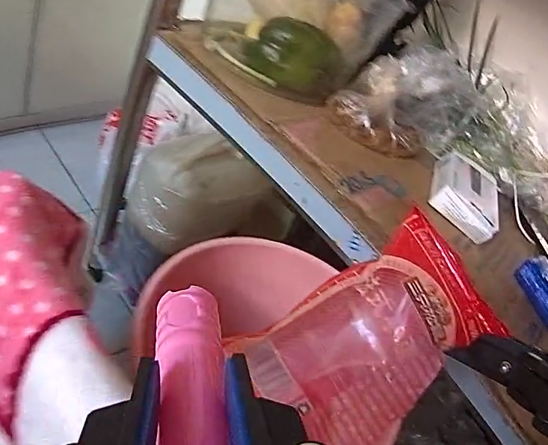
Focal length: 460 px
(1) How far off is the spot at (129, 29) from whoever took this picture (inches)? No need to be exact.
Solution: 40 in
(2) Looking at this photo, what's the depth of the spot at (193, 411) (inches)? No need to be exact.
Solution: 4 in
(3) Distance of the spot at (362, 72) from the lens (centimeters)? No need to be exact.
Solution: 50 cm
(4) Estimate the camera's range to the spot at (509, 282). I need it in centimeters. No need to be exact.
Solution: 41 cm
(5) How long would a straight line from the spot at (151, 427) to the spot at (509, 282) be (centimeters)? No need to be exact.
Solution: 42 cm
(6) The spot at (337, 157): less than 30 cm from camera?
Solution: No
